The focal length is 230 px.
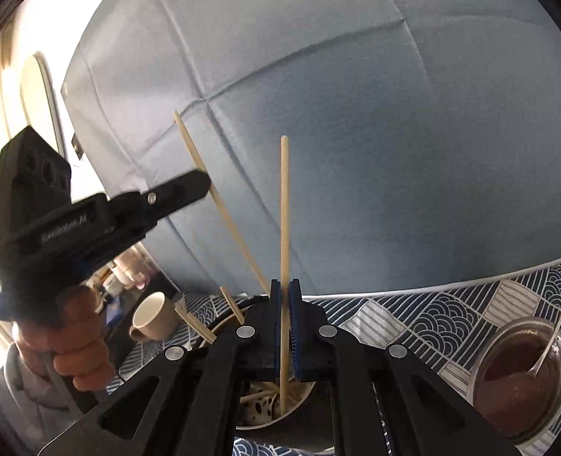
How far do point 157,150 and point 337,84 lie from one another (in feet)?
0.812

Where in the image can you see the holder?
(273,407)

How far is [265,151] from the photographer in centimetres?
22.5

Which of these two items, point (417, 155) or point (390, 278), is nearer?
point (417, 155)

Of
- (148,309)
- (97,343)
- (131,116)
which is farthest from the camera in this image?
(148,309)

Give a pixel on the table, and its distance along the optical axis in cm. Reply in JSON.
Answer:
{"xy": [429, 317], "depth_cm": 23.2}

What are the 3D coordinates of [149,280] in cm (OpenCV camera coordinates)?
(-32.9, 13.0, 49.9)

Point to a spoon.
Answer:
(550,344)

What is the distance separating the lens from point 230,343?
70 millimetres

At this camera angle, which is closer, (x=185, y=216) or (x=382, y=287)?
(x=382, y=287)

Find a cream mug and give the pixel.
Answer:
(154,317)

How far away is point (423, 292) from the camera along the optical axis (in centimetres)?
26.4

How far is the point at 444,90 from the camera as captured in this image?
0.127 meters

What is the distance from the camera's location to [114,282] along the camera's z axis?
513 mm

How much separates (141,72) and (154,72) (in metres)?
0.028

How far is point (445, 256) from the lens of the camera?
0.731ft

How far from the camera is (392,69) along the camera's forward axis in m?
0.136

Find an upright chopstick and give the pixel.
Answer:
(284, 205)

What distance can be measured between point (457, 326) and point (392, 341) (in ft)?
0.292

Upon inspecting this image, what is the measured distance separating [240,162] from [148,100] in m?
0.161

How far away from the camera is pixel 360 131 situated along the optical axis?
18.0 cm

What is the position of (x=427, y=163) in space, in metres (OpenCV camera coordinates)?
(0.133, -0.059, 0.172)
